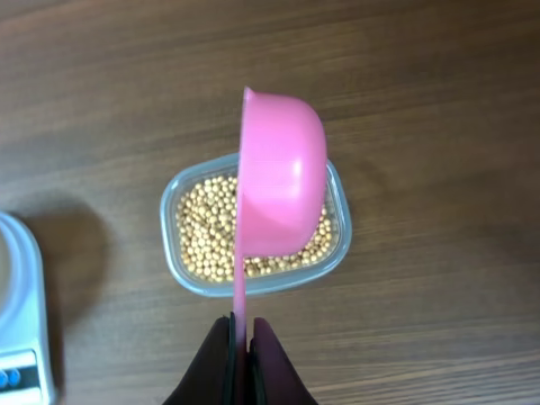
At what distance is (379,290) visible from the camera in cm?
36.4

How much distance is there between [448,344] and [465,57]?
29.7 centimetres

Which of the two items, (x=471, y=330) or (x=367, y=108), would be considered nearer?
(x=471, y=330)

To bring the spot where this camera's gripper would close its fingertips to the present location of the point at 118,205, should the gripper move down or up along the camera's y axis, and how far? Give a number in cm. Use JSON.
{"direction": "up", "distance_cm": 3.1}

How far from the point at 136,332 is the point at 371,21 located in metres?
0.428

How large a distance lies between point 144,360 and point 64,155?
0.251 meters

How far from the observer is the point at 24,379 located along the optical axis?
0.348 m

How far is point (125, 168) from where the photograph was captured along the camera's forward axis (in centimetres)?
40.5

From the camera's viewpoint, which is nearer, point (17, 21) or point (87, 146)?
point (87, 146)

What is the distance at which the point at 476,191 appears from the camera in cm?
37.7

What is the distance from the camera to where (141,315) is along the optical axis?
1.218 ft

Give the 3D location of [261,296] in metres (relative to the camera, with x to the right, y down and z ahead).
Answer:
(-0.009, 0.095, 0.369)

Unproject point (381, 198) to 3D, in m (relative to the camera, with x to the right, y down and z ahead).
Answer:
(0.113, -0.004, 0.381)

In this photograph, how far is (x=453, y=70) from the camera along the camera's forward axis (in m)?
0.405

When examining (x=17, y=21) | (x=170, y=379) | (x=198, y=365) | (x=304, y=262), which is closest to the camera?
(x=198, y=365)

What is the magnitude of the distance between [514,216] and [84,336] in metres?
0.451

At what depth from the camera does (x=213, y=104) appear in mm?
414

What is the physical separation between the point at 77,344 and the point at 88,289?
0.057 meters

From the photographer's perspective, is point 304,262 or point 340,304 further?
point 340,304

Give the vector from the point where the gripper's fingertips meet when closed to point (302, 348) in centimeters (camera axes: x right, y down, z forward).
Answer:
(3.8, 10.7, 26.2)

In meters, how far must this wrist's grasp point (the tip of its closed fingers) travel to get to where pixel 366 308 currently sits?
0.293

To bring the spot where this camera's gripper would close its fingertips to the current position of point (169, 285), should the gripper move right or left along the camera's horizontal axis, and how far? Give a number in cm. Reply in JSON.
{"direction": "left", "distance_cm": 9.8}

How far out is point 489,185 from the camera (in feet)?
1.240

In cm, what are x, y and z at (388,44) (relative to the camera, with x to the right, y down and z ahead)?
(13.2, -17.7, 41.6)

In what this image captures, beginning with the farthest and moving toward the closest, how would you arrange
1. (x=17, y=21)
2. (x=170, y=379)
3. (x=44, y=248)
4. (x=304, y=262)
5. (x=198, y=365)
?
(x=17, y=21) → (x=44, y=248) → (x=170, y=379) → (x=304, y=262) → (x=198, y=365)

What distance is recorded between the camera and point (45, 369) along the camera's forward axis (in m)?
0.350

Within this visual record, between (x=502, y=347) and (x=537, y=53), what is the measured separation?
30.3cm
